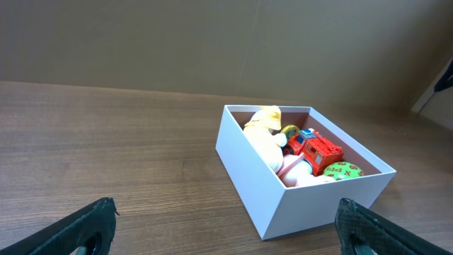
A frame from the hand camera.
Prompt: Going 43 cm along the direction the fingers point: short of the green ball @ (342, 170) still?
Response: nope

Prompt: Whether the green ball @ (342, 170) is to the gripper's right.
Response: yep

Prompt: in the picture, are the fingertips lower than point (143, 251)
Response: nope

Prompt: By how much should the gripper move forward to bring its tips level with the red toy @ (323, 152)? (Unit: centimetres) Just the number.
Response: 24.0

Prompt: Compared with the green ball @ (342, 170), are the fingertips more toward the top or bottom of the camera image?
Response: bottom

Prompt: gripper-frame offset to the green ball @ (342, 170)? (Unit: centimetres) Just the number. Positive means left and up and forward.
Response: [-16.8, -13.0, 20.3]

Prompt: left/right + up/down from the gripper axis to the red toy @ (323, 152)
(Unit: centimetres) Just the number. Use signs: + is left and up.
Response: [-15.2, -12.3]

